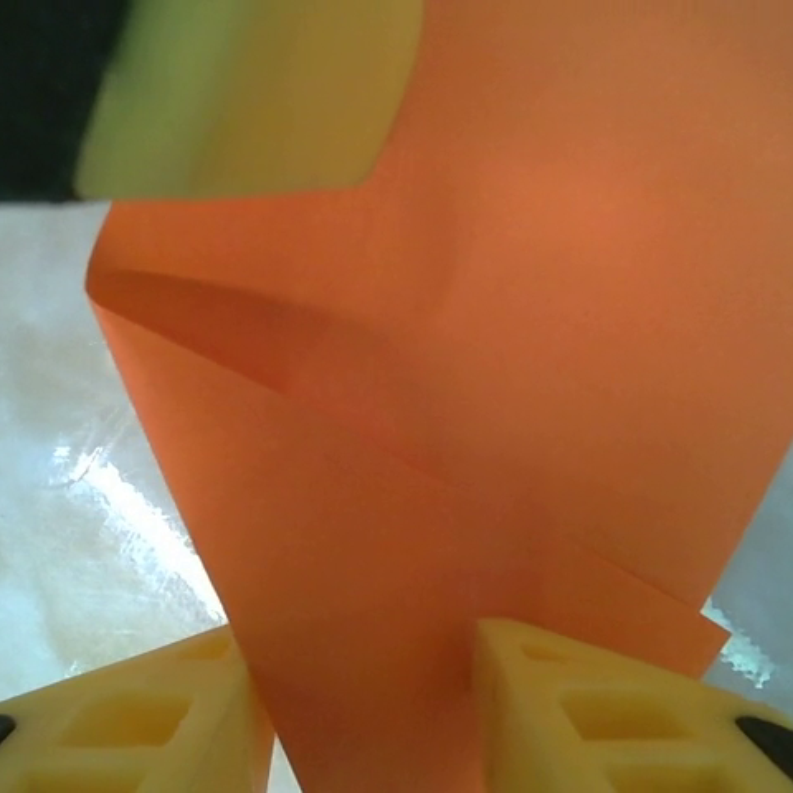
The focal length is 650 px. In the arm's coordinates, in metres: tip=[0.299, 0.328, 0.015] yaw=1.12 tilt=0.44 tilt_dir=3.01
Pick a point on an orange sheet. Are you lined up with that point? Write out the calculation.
Orange sheet: pixel (503, 379)
Going straight down, the gripper lands at: (378, 648)
Error right in the image ≈ 0.018 m
Error up in the image ≈ 0.039 m
Image right, in the arm's axes = (cos(yaw), sin(yaw)) = (cos(1.12), sin(1.12)) = (0.436, 0.900)
Image up, in the arm's axes = (-sin(yaw), cos(yaw)) = (-0.900, 0.436)
Move = error right × image right + error up × image up = 0.018 × (0.436, 0.900) + 0.039 × (-0.900, 0.436) = (-0.027, 0.033) m
Goal = tip + move = (0.299, 0.328) + (-0.027, 0.033) = (0.272, 0.361) m
Distance to move = √((-0.027)² + 0.033²) = 0.043 m
Lined up (within 0.02 m)? 0.043 ≥ 0.02, so no
